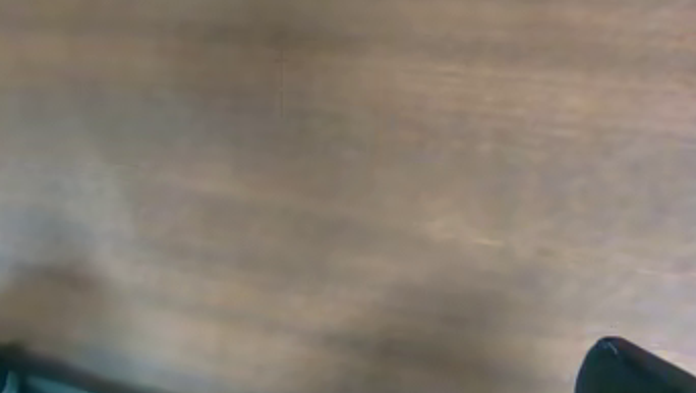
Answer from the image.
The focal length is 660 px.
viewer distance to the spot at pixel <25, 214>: 20.1 inches
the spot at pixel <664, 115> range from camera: 16.4 inches
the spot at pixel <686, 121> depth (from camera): 16.3 inches
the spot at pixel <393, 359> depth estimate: 16.7 inches
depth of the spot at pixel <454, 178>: 17.2 inches
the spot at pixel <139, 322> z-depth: 18.4 inches
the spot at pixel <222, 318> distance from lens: 17.9 inches
